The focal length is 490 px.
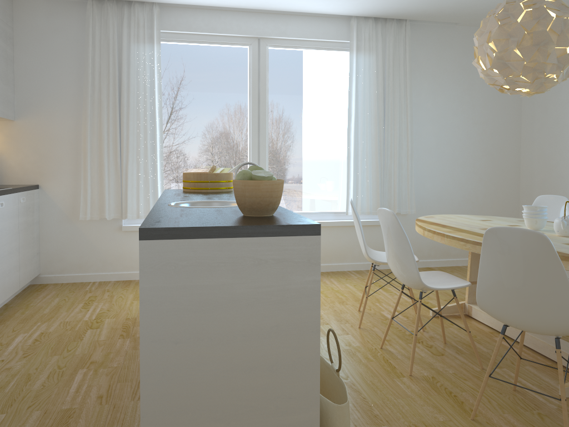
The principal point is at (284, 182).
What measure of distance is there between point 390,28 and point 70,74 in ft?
10.8

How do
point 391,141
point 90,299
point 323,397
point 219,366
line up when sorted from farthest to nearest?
point 391,141, point 90,299, point 323,397, point 219,366

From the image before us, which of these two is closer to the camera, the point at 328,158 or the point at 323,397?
the point at 323,397

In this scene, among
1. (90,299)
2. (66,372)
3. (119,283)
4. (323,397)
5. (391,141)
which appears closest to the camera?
(323,397)

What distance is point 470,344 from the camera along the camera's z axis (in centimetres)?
315

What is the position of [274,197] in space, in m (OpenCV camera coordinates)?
(-0.04, 0.06, 1.90)

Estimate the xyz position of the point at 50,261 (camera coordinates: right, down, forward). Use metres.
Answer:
(-2.25, 0.75, 4.72)

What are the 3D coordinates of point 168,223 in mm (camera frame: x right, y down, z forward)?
(-400, 140, 1691)

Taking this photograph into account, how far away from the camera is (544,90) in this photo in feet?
9.91

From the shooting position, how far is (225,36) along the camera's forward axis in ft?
16.5

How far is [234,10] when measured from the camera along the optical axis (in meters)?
4.98

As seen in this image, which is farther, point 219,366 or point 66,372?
point 66,372

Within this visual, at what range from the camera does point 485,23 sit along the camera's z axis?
3.06 m

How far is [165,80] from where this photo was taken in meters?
4.96

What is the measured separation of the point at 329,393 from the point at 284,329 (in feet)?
1.97

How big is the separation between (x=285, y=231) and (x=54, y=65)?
3.92m

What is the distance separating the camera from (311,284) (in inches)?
66.4

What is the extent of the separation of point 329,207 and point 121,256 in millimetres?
2205

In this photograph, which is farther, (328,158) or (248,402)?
(328,158)

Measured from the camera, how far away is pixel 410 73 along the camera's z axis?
532 centimetres

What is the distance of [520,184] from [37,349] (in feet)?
16.9

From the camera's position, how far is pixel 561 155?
5103 mm

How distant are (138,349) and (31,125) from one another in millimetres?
2681
